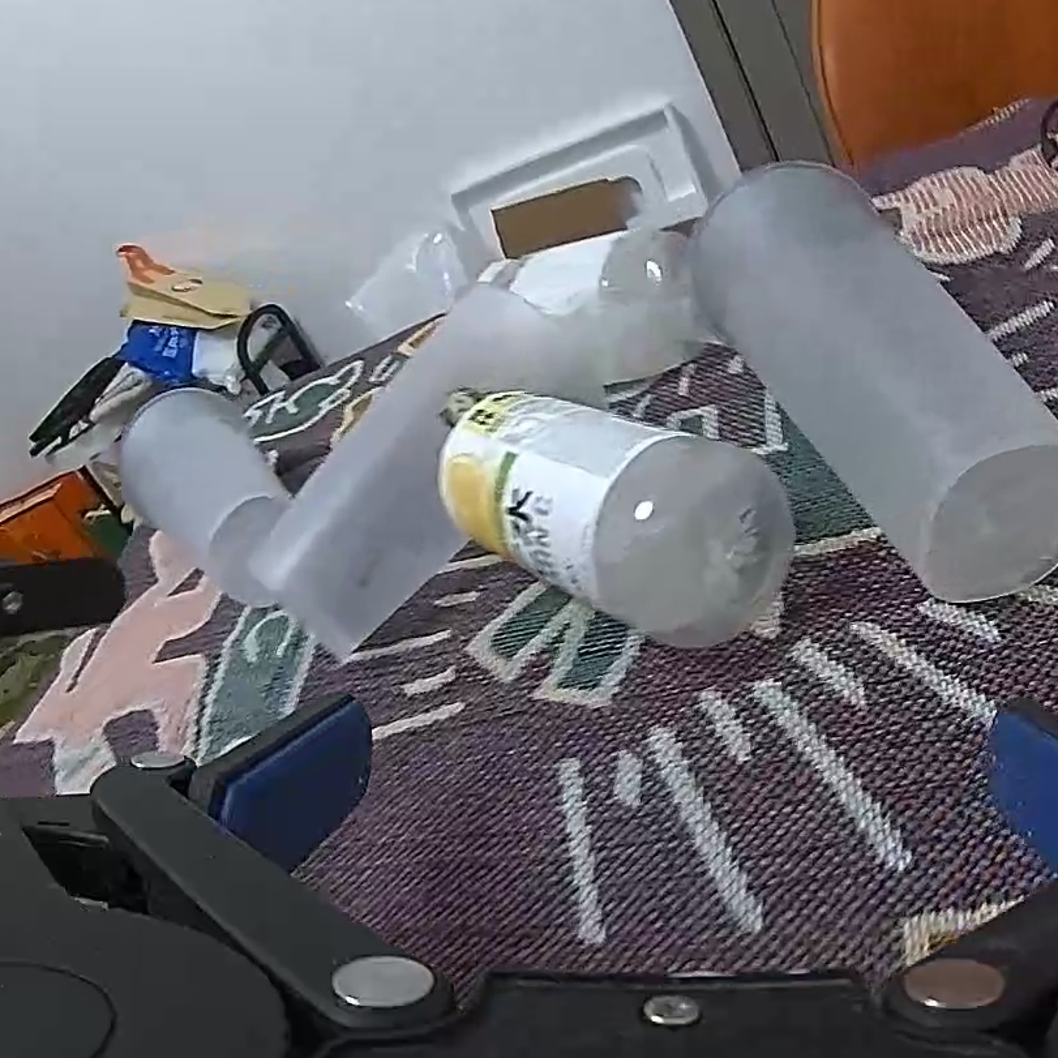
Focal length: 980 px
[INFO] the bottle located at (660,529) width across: 5.6 cm.
